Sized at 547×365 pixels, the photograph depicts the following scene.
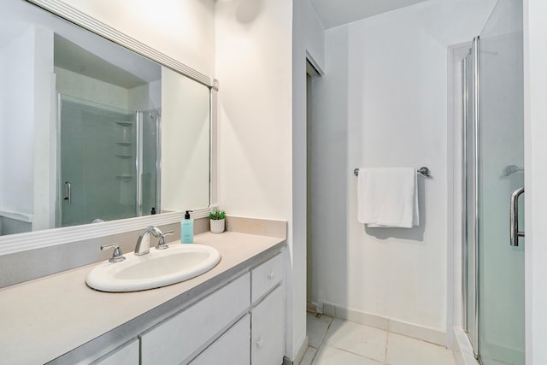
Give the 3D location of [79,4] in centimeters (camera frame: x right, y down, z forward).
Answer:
(-77, -70, 100)

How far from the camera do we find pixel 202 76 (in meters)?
1.55

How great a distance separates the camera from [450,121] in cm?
162

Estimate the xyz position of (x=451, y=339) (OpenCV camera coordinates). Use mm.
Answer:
(1147, 1012, 1622)

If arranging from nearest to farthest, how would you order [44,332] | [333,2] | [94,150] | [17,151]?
1. [44,332]
2. [17,151]
3. [94,150]
4. [333,2]

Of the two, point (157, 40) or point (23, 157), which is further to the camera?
point (157, 40)

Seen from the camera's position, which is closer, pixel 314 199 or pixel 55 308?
pixel 55 308

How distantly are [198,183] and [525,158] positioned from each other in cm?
145

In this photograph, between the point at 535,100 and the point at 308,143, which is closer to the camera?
the point at 535,100

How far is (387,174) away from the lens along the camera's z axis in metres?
1.73

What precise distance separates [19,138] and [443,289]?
2308mm

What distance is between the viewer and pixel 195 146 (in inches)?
61.2

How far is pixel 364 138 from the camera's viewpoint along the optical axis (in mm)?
1866

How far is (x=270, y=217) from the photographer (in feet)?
4.84

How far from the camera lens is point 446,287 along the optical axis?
64.8 inches

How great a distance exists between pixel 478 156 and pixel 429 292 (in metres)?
0.95

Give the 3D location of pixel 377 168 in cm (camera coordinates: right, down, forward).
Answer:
(73, -10, 177)

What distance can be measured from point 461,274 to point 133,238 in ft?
6.30

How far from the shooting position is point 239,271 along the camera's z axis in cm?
106

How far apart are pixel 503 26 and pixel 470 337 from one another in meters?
1.64

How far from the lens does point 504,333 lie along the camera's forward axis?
3.63ft

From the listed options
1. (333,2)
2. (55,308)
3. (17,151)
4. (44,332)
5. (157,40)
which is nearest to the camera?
(44,332)

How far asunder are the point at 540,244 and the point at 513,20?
3.07ft
